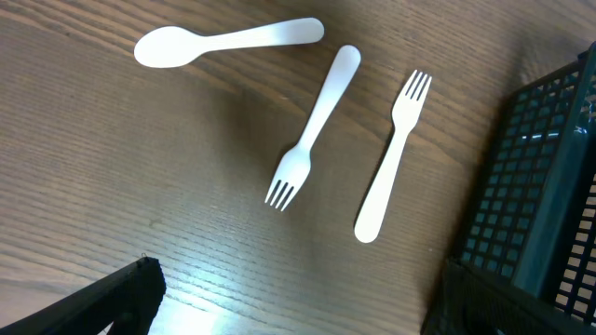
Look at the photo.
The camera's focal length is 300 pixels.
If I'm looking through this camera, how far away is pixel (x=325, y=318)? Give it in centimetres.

26.4cm

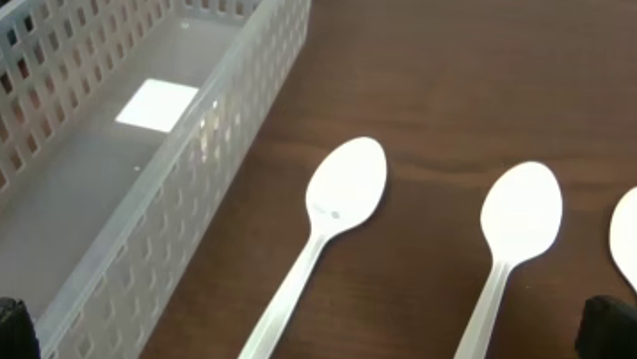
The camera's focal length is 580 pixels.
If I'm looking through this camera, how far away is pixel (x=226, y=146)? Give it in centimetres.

28.0cm

